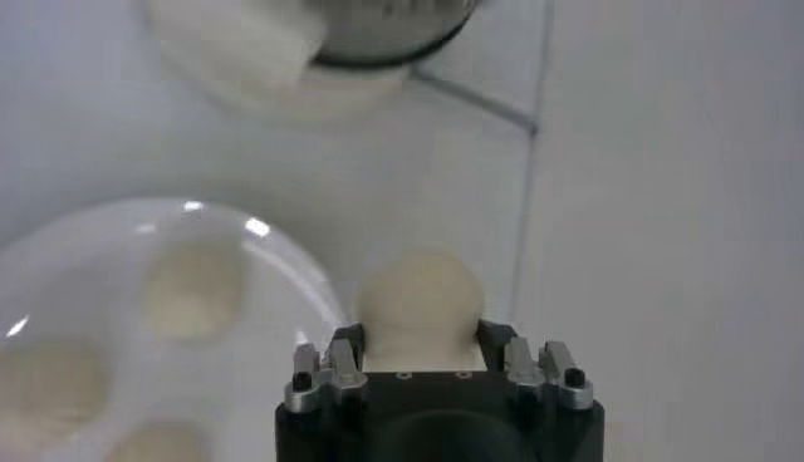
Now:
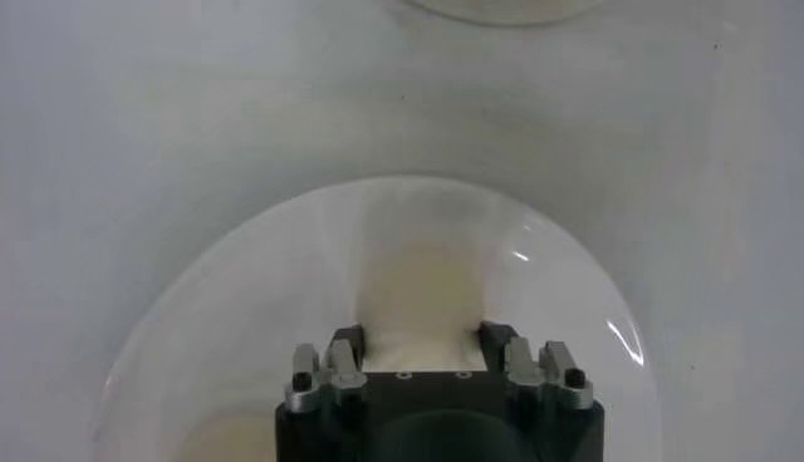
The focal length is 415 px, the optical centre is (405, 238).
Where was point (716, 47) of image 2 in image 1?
[422, 156]
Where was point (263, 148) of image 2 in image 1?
[104, 170]
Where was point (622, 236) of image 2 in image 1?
[348, 260]
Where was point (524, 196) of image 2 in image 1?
[284, 226]
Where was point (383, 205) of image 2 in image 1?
[178, 215]
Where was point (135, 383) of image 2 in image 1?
out of view
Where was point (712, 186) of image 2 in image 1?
[412, 237]
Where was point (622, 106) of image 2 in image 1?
[357, 181]
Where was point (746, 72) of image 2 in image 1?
[440, 173]
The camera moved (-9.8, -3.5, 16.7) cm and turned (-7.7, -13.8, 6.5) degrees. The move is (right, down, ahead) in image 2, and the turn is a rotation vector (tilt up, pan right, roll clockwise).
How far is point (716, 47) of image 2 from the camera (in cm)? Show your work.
In image 1: (422, 156)
Lens distortion: small
Corrected for the turn = (422, 156) rotated by (7.7, 13.8, -6.5) degrees = (514, 84)
Parallax in x = 514 - 716 = -202 px
Pixels from centre = 514 - 405 = 109 px
Depth = (focal length * move right - pixels from centre * move ahead) / parallax = (415 * (-9.8) - 109 * 16.7) / (-202) = (-4067 - 1820.3) / (-202) = -5887.3 / (-202) = 29.1 cm
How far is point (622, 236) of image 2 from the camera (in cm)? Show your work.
In image 1: (348, 260)
Lens distortion: small
Corrected for the turn = (348, 260) rotated by (7.7, 13.8, -6.5) degrees = (448, 205)
Parallax in x = 448 - 622 = -174 px
Pixels from centre = 448 - 405 = 43 px
Depth = (focal length * move right - pixels from centre * move ahead) / parallax = (415 * (-9.8) - 43 * 16.7) / (-174) = (-4067 - 718.1) / (-174) = -4785.1 / (-174) = 27.5 cm
